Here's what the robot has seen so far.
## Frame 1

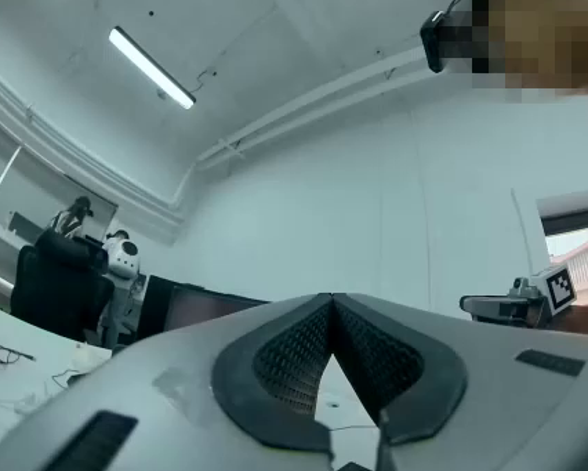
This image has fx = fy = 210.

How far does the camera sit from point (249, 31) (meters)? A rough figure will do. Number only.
1.4
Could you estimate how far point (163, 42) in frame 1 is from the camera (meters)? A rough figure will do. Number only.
1.5
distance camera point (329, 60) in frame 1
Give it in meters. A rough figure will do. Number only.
1.5
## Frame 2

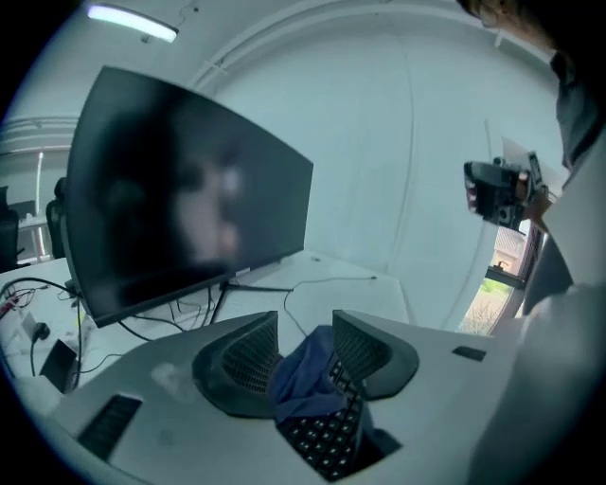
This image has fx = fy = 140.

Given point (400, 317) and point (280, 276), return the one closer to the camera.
point (400, 317)
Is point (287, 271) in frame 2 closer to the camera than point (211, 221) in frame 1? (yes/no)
yes
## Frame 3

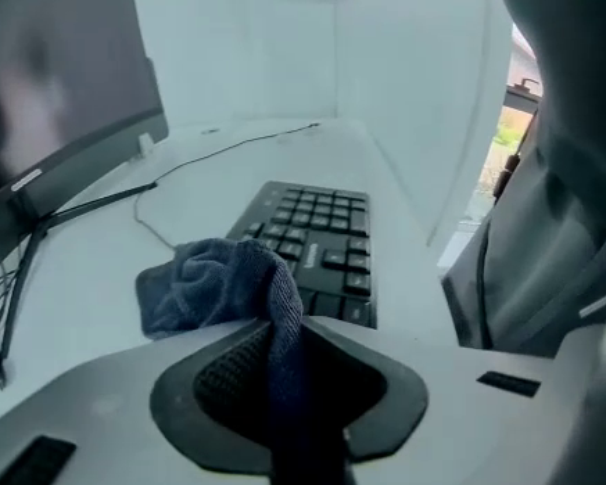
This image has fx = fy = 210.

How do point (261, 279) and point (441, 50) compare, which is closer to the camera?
point (261, 279)
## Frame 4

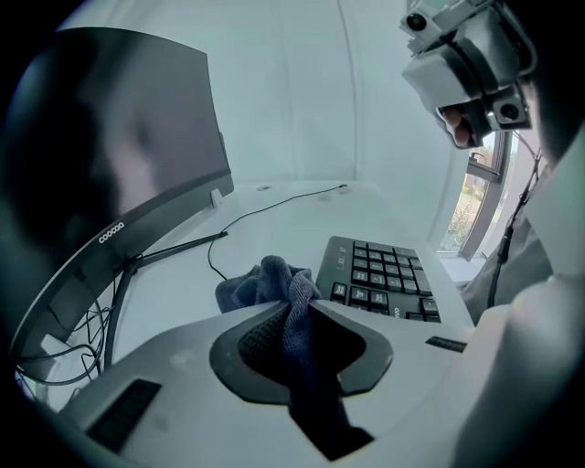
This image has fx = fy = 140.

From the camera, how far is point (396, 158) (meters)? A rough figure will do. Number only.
0.5
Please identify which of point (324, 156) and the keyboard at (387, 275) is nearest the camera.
keyboard at (387, 275)
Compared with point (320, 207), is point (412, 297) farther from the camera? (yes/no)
no
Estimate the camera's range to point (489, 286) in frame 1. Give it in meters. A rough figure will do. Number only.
0.7
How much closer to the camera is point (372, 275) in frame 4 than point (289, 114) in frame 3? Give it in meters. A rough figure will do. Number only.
0.5
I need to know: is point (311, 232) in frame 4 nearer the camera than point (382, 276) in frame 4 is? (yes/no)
no
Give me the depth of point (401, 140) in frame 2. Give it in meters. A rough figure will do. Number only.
0.6
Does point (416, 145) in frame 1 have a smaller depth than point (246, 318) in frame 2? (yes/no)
no
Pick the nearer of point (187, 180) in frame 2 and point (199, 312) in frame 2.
point (187, 180) in frame 2
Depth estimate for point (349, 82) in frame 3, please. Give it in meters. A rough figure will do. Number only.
0.5
